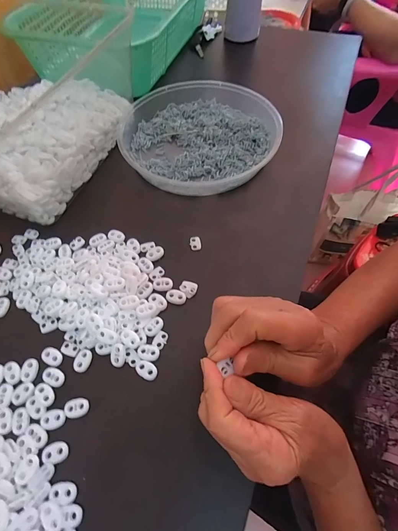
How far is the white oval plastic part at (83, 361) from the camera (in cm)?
30.4
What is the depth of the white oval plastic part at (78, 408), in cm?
28.1
